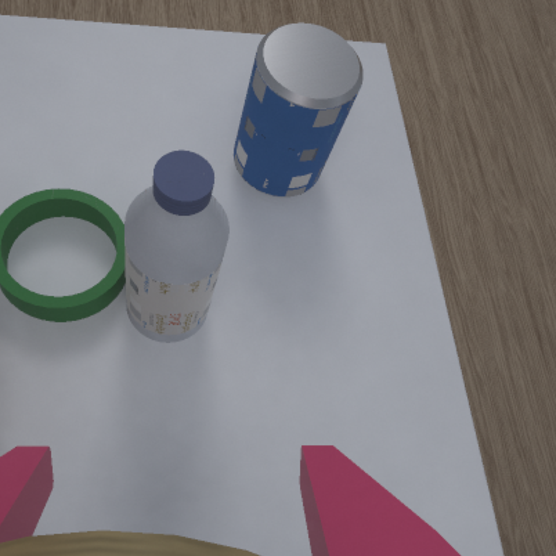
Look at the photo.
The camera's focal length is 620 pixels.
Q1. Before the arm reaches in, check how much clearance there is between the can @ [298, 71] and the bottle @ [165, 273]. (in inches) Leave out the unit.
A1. 4

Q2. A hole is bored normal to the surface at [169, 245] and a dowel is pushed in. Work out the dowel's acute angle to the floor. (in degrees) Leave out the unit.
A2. 28

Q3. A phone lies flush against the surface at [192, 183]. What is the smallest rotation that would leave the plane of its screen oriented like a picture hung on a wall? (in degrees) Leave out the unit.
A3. 90

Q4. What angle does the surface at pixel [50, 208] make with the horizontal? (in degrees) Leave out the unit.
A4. 90

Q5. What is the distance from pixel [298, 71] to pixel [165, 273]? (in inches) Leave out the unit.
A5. 7

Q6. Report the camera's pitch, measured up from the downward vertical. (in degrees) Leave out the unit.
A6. 30

